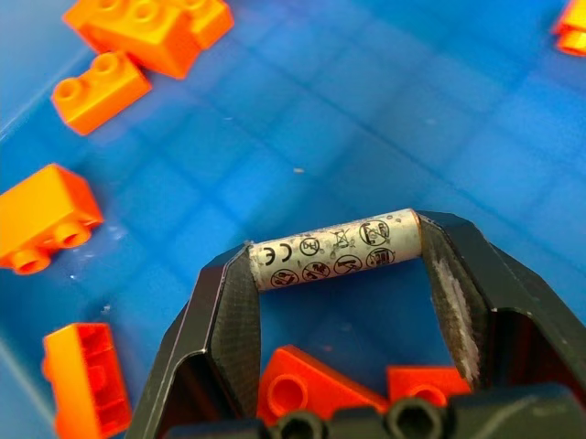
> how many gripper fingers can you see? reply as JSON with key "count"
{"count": 2}
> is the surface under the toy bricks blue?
Yes, the surface under the bricks is blue.
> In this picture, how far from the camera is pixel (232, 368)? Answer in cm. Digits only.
7.0
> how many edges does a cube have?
A cube has 12 edges.
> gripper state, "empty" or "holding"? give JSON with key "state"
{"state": "holding"}
